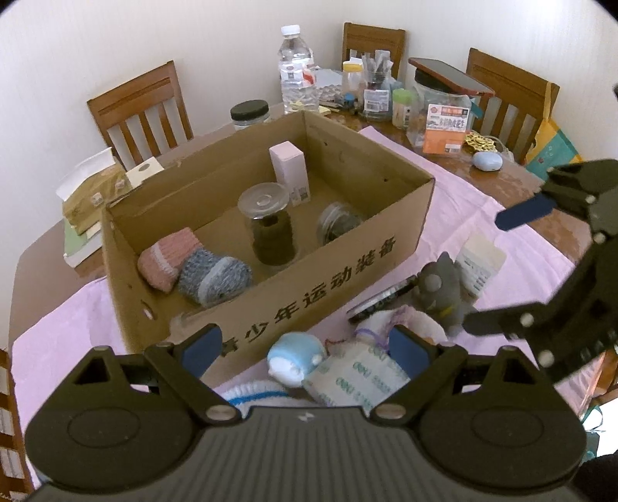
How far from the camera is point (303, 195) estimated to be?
382mm

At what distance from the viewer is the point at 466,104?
0.362m

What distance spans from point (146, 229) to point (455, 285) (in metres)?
0.359

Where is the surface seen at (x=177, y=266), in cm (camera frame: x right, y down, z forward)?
(-14.7, 0.8, 30.6)

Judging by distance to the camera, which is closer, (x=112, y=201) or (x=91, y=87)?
(x=112, y=201)

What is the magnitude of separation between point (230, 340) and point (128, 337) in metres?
0.078

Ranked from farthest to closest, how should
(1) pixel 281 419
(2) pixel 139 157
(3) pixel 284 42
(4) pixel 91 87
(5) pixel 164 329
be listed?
(2) pixel 139 157, (4) pixel 91 87, (3) pixel 284 42, (5) pixel 164 329, (1) pixel 281 419

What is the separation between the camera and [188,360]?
0.104m

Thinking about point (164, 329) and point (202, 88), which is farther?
point (202, 88)

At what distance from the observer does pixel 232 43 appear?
98.0cm

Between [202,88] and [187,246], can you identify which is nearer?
[187,246]

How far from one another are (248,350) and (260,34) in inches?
53.85

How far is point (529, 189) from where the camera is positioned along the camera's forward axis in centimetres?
38.6

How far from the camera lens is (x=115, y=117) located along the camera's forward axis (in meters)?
0.858

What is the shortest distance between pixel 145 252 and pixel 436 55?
128.6 cm

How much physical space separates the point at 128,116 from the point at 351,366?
3.989 feet

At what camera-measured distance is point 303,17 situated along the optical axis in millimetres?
1045

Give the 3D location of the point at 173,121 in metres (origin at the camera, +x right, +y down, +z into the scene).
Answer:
(-0.565, -0.590, 1.033)

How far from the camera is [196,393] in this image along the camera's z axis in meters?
0.066

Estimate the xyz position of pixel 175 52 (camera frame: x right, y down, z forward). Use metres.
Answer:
(-0.539, -0.856, 0.869)

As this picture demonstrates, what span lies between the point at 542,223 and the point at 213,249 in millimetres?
489

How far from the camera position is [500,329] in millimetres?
127

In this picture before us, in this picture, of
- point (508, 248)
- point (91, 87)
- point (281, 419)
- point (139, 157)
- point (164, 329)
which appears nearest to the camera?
point (281, 419)
